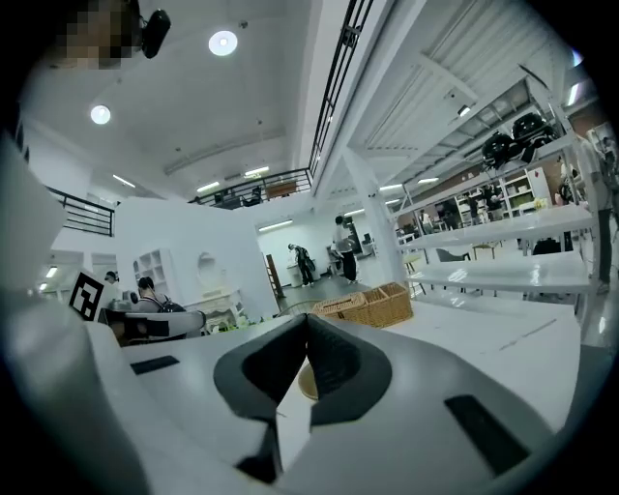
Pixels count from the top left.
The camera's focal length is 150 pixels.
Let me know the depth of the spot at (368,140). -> 87.1 in.
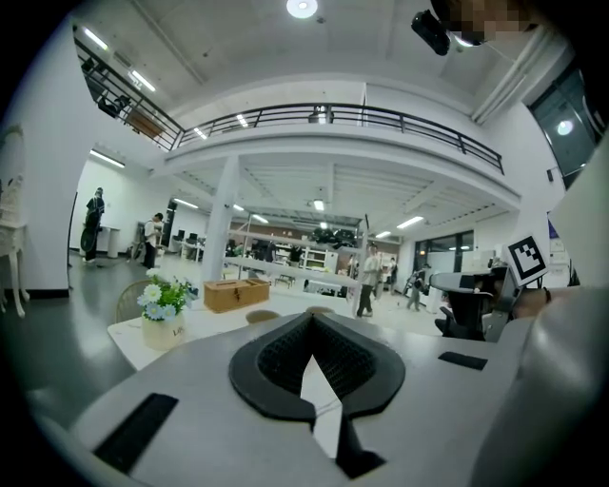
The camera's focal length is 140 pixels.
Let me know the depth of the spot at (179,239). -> 198.7 in.
